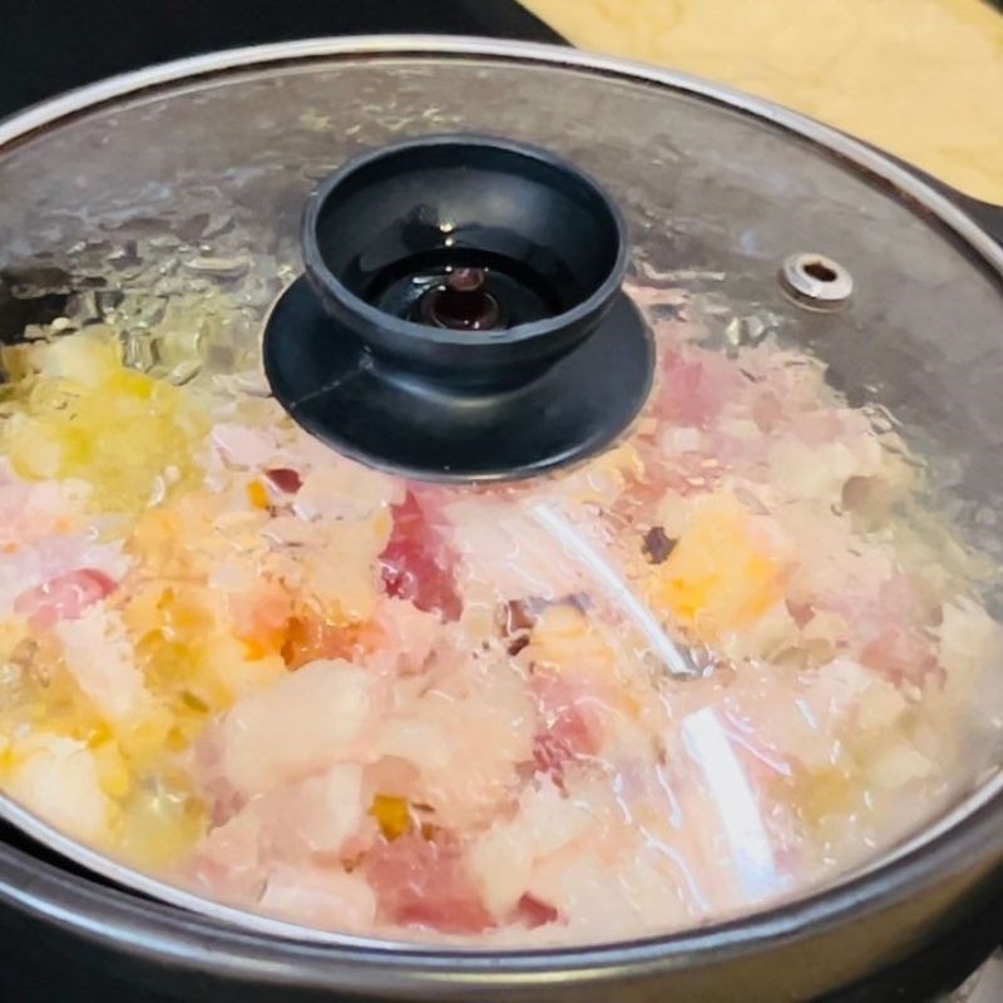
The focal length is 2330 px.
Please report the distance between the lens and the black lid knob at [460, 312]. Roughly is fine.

410 millimeters

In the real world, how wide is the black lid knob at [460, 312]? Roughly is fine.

64 millimeters

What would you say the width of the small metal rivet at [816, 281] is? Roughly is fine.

15 millimeters

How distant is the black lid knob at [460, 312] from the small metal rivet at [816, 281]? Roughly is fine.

79 millimeters

